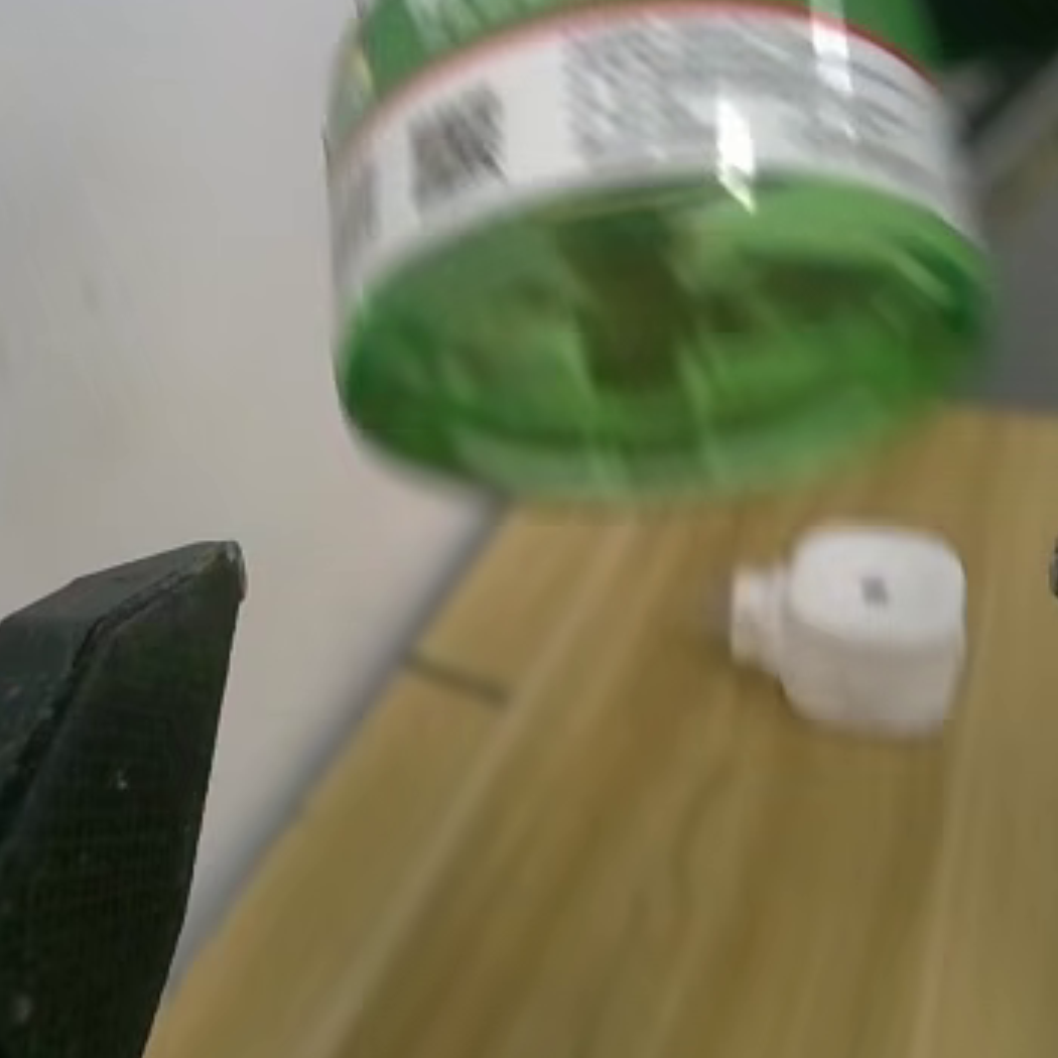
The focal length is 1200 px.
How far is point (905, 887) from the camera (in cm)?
32.9
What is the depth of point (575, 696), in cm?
41.1
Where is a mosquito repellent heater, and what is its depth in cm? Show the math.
Location: (860, 630)
Endpoints: (725, 612), (965, 640)
Size in the image = √((965 − 725)² + (640 − 612)²) = 242 px
Actual size ≈ 7.5 cm
Distance from the camera = focal length × actual size ÷ size in the image = 1200 × 7.5 ÷ 242 = 37.2 cm
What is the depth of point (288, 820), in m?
0.375
